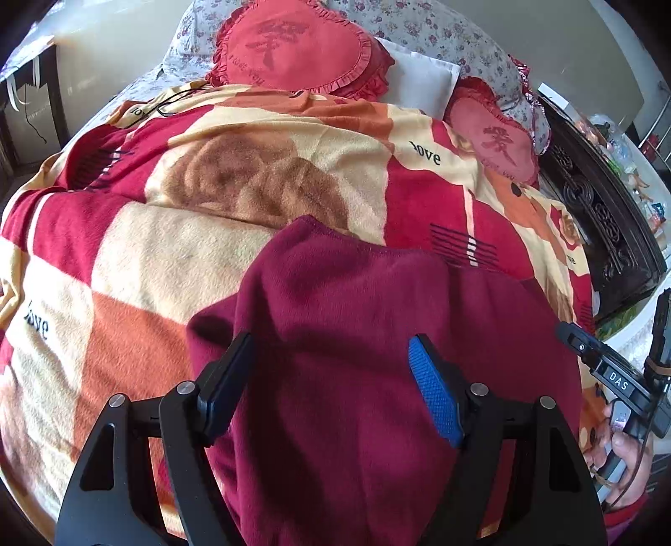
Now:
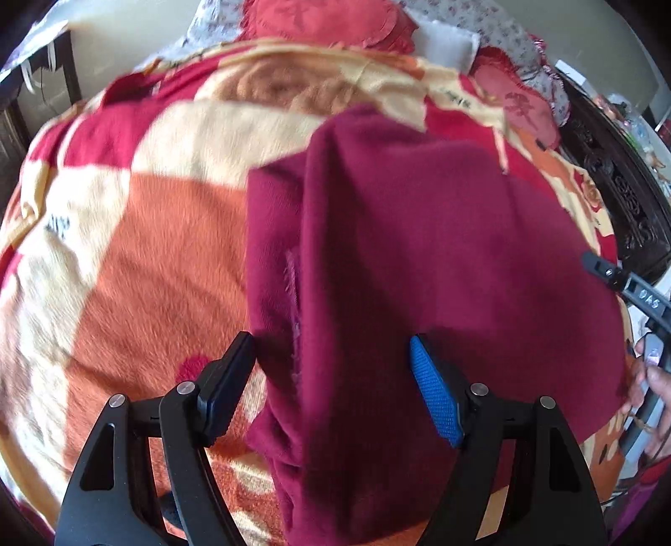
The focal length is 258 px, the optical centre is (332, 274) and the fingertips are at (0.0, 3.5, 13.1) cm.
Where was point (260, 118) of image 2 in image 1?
[200, 239]
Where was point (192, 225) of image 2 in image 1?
[151, 353]
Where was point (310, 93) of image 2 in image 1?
[259, 180]
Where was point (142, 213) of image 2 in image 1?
[108, 332]
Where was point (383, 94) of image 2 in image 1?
[340, 167]
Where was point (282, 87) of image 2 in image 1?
[230, 175]
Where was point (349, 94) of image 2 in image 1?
[302, 175]
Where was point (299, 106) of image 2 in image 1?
[246, 200]
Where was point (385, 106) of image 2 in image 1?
[340, 184]
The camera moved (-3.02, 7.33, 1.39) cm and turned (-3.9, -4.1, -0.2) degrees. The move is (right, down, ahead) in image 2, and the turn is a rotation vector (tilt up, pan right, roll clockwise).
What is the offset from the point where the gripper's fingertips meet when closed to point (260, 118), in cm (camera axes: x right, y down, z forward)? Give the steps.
In image 1: (200, 239)
Lens distortion: too large to triangulate
Depth ≈ 15.2 cm
Right of the camera ≈ -5.0 cm
Down from the camera ≈ -10.9 cm
Offset = (right, down, depth) - fingertips = (-5.0, -10.9, 15.2) - (0.0, 3.5, 13.1) = (-5.0, -14.4, 2.1) cm
Would closing now pinch that exact spot? no
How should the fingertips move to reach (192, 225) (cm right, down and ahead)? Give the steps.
In image 1: (151, 353)
Lens distortion: too large to triangulate
Depth ≈ 13.8 cm
Right of the camera ≈ -8.5 cm
Down from the camera ≈ -3.0 cm
Offset = (right, down, depth) - fingertips = (-8.5, -3.0, 13.8) - (0.0, 3.5, 13.1) = (-8.5, -6.5, 0.7) cm
Would closing now pinch that exact spot? no
